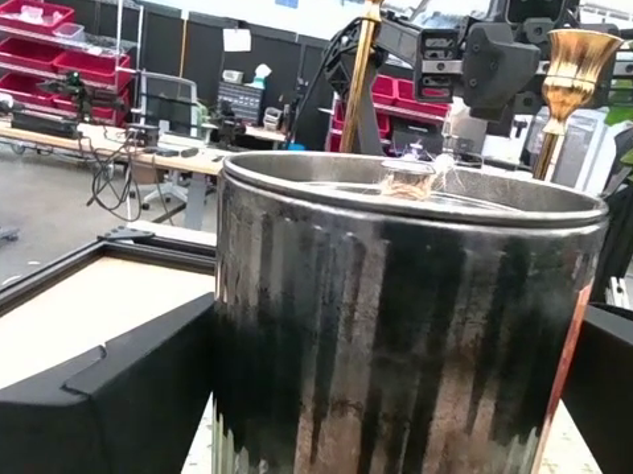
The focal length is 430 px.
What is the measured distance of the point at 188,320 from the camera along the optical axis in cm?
8.8

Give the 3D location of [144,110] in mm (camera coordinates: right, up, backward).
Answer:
(-1450, 1077, -3723)

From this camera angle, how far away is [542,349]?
0.226ft

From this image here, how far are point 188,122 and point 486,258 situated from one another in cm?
377.0

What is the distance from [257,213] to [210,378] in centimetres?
4.6

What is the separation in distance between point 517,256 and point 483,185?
0.044 m

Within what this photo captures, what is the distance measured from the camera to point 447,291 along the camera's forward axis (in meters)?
0.063

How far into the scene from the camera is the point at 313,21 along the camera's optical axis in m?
4.269

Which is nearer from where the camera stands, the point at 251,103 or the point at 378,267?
the point at 378,267

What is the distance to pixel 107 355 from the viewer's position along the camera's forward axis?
72 mm

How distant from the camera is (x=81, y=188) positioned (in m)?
3.916

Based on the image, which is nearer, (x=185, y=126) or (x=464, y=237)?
(x=464, y=237)

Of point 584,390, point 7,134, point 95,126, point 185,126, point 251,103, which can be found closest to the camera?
point 584,390

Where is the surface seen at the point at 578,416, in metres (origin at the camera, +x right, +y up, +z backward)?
(0.055, -0.038, -0.086)

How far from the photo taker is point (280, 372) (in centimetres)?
7.4

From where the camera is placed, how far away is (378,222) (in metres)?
0.062

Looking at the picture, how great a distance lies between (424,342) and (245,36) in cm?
454.3

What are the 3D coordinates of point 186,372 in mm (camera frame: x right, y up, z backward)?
(-25, -27, -86)

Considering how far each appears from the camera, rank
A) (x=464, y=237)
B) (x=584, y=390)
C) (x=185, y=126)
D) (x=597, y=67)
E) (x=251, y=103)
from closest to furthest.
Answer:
1. (x=464, y=237)
2. (x=584, y=390)
3. (x=597, y=67)
4. (x=185, y=126)
5. (x=251, y=103)

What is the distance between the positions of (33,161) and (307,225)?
5.252 m

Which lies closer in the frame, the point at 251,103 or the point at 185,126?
the point at 185,126

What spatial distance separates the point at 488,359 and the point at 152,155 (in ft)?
6.537

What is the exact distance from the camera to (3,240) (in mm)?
2627
